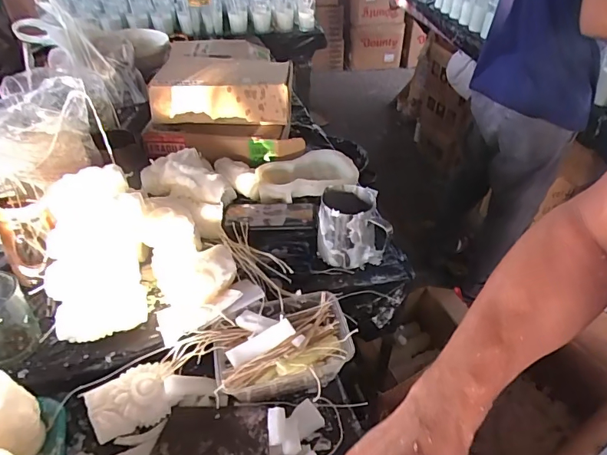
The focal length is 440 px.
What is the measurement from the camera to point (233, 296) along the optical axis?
0.592 m

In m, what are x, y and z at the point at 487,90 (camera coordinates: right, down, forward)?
(0.526, -0.389, 1.195)

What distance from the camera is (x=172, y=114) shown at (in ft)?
2.760

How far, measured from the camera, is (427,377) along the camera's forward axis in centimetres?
35.4

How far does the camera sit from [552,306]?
0.354 metres

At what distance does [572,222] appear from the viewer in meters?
0.370

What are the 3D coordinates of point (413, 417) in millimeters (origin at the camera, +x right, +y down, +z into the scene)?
(86, 147, 332)

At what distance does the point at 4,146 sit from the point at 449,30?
71.05 inches

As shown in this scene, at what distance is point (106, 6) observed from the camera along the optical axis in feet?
4.510

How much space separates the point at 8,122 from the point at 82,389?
34.4cm

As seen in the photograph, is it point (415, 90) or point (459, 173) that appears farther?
point (415, 90)

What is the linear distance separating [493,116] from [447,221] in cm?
55.9

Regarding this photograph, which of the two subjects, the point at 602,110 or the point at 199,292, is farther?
the point at 602,110

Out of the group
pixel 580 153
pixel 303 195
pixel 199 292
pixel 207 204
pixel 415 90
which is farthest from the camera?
pixel 415 90

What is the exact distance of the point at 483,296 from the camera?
1.257ft

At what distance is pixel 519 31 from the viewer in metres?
1.068

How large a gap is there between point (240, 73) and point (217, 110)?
93mm

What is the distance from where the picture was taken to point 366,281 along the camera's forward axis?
65.6 cm

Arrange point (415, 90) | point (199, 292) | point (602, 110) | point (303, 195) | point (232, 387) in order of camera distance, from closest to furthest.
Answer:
point (232, 387), point (199, 292), point (303, 195), point (602, 110), point (415, 90)

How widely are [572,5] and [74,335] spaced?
3.878 ft

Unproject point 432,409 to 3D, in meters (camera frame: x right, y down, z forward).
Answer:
(0.099, 0.140, 0.327)

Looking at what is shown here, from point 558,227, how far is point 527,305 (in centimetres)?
8.1

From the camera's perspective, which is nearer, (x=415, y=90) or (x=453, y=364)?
(x=453, y=364)
